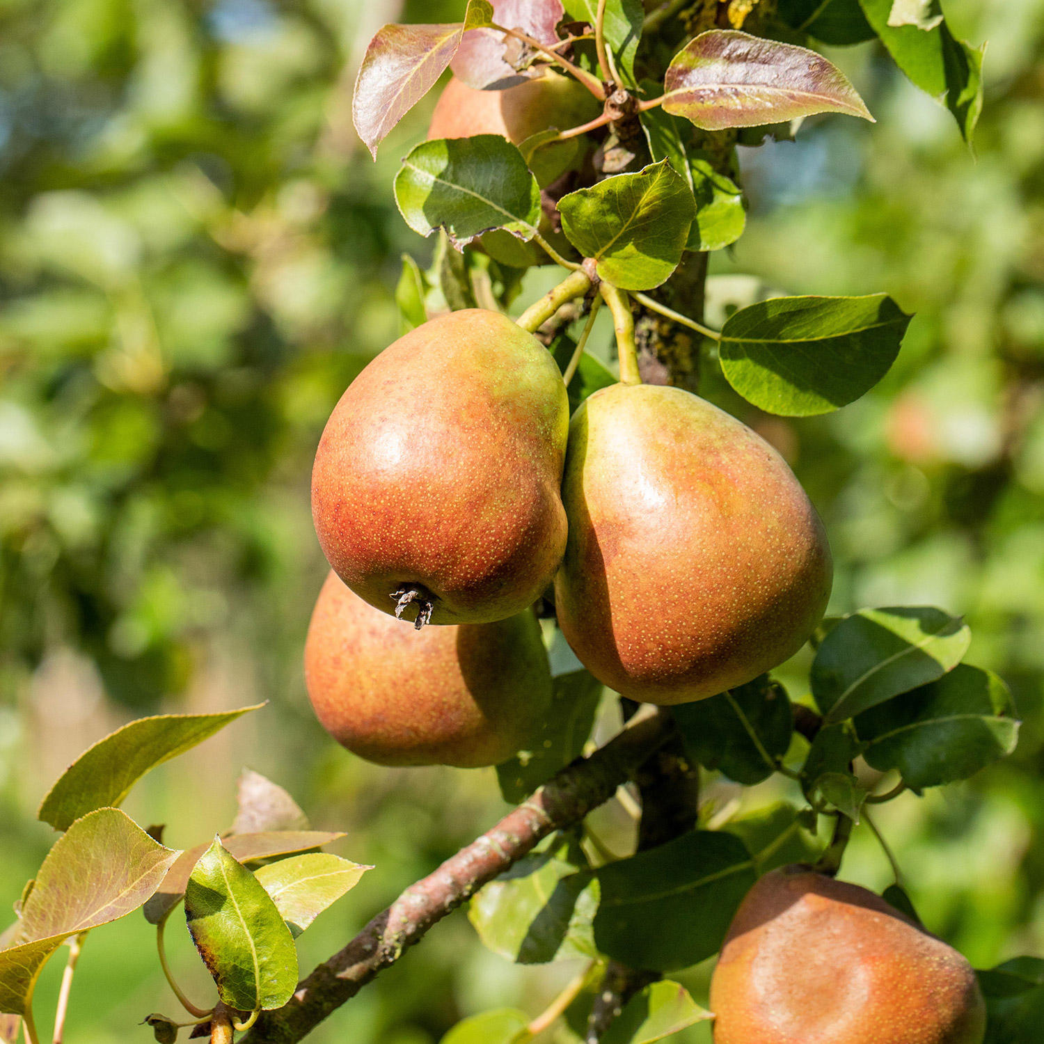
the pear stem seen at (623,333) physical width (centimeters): 0.5
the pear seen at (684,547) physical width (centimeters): 6.7
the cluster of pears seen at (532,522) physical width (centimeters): 12.4
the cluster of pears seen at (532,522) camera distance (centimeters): 39.0
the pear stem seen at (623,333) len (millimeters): 27
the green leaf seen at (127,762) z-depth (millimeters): 427
